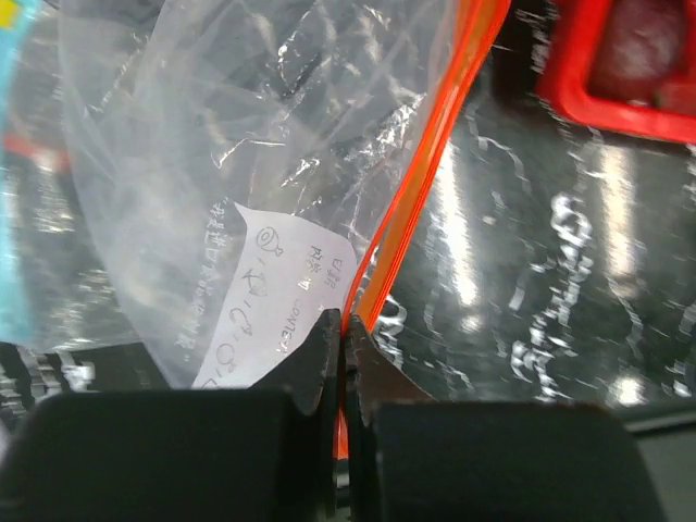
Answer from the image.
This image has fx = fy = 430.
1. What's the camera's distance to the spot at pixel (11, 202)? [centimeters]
Roughly 29.0 centimeters from the viewpoint.
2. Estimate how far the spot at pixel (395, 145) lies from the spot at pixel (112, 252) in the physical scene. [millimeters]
About 224 millimeters apart.
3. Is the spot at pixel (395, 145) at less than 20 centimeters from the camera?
No
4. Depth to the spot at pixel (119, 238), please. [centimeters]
It's about 30.8 centimeters away.
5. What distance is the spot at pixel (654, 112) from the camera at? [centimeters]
Around 22.7 centimeters.
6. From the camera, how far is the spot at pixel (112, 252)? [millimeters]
About 311 millimeters from the camera.
